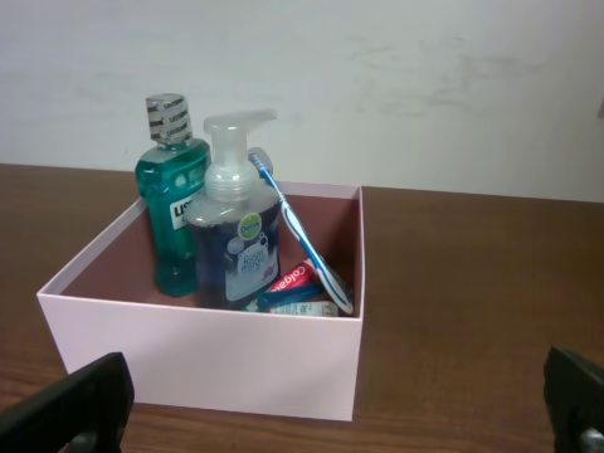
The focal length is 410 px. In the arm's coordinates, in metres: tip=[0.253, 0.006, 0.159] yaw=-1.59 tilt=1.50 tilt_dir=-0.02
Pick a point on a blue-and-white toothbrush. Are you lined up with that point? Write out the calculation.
Blue-and-white toothbrush: at (337, 290)
Going straight down, the gripper lands: below the picture
Error right in the picture ~ 0.013 m
Error up in the picture ~ 0.213 m
Picture right, in the arm's axes = (cos(yaw), sin(yaw)) = (cos(-1.59), sin(-1.59)) = (-0.019, -1.000)
Picture up, in the arm's axes = (-sin(yaw), cos(yaw)) = (1.000, -0.019)
Move = error right * picture right + error up * picture up = 0.013 * (-0.019, -1.000) + 0.213 * (1.000, -0.019) = (0.213, -0.017) m
Goal = tip + move = (0.253, 0.006) + (0.213, -0.017) = (0.466, -0.011) m
Length of the move = sqrt(0.213**2 + (-0.017)**2) = 0.214 m
Lined up (within 0.02 m)? 0.214 >= 0.02, so no
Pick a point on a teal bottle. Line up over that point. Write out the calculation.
Teal bottle: at (170, 169)
Going straight down, the gripper lands: below the picture
Error right in the picture ~ -0.123 m
Error up in the picture ~ 0.234 m
Picture right, in the arm's axes = (cos(yaw), sin(yaw)) = (cos(-1.59), sin(-1.59)) = (-0.019, -1.000)
Picture up, in the arm's axes = (-sin(yaw), cos(yaw)) = (1.000, -0.019)
Move = error right * picture right + error up * picture up = -0.123 * (-0.019, -1.000) + 0.234 * (1.000, -0.019) = (0.236, 0.119) m
Goal = tip + move = (0.253, 0.006) + (0.236, 0.119) = (0.489, 0.125) m
Length of the move = sqrt(0.236**2 + 0.119**2) = 0.264 m
Lined up before moving (within 0.02 m)? 0.264 >= 0.02, so no
